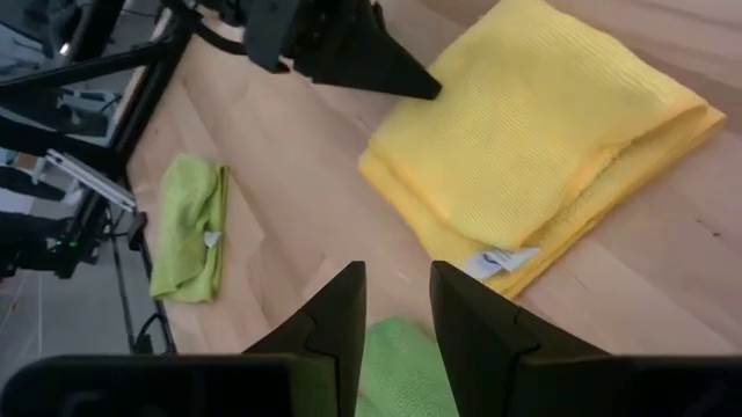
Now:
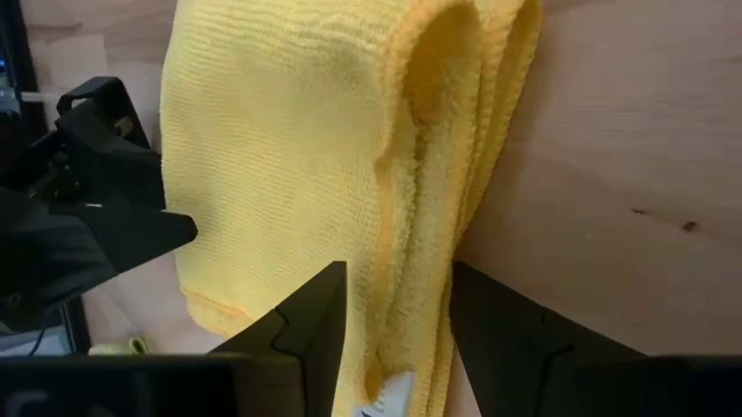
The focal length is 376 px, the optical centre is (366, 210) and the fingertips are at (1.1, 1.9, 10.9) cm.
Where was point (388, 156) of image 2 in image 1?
[610, 146]
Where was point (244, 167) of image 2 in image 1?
[491, 102]
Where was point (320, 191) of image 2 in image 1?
[541, 142]
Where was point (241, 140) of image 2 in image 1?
[503, 91]
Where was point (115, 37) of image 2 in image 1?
out of view
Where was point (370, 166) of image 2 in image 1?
[593, 145]
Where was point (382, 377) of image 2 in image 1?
[520, 245]
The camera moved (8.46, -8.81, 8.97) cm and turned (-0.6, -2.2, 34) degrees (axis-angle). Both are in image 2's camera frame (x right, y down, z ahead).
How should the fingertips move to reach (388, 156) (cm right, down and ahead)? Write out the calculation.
In image 1: (610, 146)
Lens distortion: small
Corrected for the turn = (610, 146) rotated by (0.6, 2.2, -34) degrees = (550, 7)
Parallax in x = 550 − 388 = 162 px
Pixels from centre = 550 − 366 = 184 px
Depth = (focal length × move right − pixels from centre × move ahead) ÷ parallax = (376 × 8.46 − 184 × 8.97) ÷ 162 = (3180.96 − 1650.48) ÷ 162 = 1530.48 ÷ 162 = 9.4 cm
Right of the camera = (x − centre x) × depth ÷ focal length = (388 − 366) × 9.4 ÷ 376 = 0.6 cm
Down from the camera = (y − centre y) × depth ÷ focal length = (156 − 210) × 9.4 ÷ 376 = -1.4 cm
From the fingertips = (right, down, depth) − fingertips = (0.6, -1.4, 9.4) − (1.1, 1.9, 10.9) = (-0.5, -3.3, -1.5) cm
Would the fingertips close on that exact spot? no
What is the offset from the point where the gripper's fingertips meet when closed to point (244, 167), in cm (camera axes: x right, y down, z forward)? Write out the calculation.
In image 1: (491, 102)
Lens distortion: small
Corrected for the turn = (491, 102) rotated by (0.6, 2.2, -34) degrees = (422, 40)
Parallax in x = 422 − 244 = 178 px
Pixels from centre = 422 − 366 = 56 px
Depth = (focal length × move right − pixels from centre × move ahead) ÷ parallax = (376 × 8.46 − 56 × 8.97) ÷ 178 = (3180.96 − 502.32) ÷ 178 = 2678.64 ÷ 178 = 15.0 cm
Right of the camera = (x − centre x) × depth ÷ focal length = (244 − 366) × 15.0 ÷ 376 = -4.9 cm
Down from the camera = (y − centre y) × depth ÷ focal length = (167 − 210) × 15.0 ÷ 376 = -1.7 cm
From the fingertips = (right, down, depth) − fingertips = (-4.9, -1.7, 15.0) − (1.1, 1.9, 10.9) = (-6.0, -3.6, 4.1) cm
Would the fingertips close on that exact spot? no
